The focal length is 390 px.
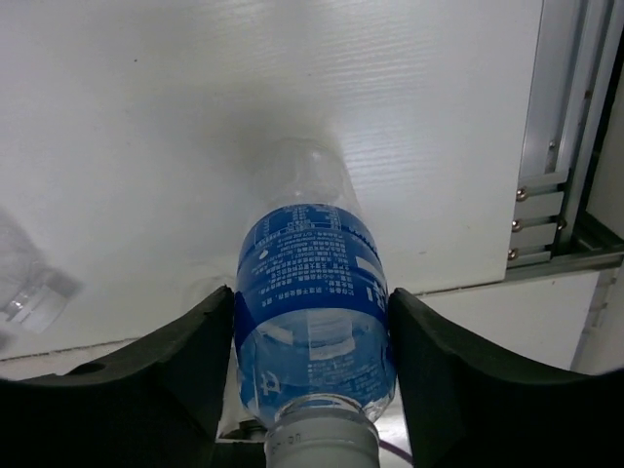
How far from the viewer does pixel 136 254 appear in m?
0.291

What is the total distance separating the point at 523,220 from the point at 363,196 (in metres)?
0.143

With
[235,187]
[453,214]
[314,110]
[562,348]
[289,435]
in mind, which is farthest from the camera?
[562,348]

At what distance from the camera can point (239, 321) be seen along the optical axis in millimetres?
134

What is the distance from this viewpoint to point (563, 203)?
31.2 cm

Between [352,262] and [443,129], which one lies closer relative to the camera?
[352,262]

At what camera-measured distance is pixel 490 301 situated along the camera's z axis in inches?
13.22

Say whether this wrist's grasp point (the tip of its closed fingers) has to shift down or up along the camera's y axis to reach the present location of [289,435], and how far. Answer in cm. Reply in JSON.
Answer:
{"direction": "down", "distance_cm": 3.0}

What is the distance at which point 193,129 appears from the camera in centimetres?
24.3

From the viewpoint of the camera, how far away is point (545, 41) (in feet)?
0.773

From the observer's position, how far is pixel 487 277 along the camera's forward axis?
0.326 metres

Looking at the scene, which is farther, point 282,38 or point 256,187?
point 256,187

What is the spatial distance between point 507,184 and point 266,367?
0.780ft

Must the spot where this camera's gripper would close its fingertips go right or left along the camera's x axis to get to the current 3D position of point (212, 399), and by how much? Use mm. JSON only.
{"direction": "left", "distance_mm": 29}

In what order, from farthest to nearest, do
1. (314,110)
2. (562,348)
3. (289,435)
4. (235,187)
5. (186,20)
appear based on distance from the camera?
1. (562,348)
2. (235,187)
3. (314,110)
4. (186,20)
5. (289,435)

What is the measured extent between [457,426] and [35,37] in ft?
0.894

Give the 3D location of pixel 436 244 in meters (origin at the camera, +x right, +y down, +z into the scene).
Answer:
(0.093, 0.004, 0.304)

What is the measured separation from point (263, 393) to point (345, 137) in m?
0.180

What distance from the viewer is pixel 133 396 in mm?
63

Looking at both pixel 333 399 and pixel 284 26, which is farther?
pixel 284 26

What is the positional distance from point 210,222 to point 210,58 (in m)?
0.112

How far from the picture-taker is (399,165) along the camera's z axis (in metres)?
0.266

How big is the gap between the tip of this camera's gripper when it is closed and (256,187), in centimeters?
13.7

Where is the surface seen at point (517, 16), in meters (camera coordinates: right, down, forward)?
(0.116, -0.130, 0.222)

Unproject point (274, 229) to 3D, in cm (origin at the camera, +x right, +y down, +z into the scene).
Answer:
(-1.7, -0.4, 15.1)

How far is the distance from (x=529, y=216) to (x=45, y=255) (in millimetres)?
381

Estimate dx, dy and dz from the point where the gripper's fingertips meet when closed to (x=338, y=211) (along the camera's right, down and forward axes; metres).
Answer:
(0.011, -0.033, 0.010)
